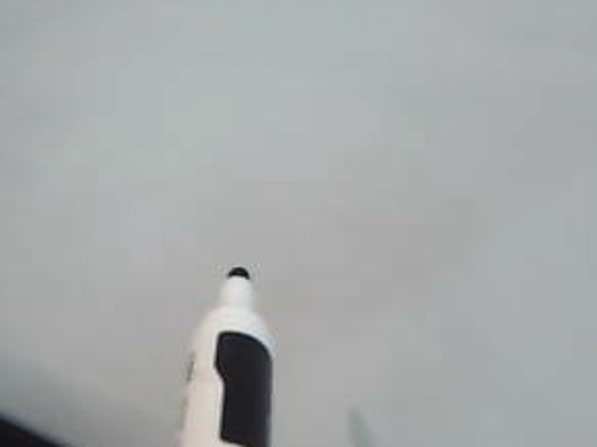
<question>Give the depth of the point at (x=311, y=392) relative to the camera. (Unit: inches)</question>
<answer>~12.8 inches</answer>
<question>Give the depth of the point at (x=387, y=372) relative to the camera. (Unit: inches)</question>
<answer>~11.7 inches</answer>
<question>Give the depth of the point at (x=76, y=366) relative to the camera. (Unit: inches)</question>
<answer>~16.5 inches</answer>
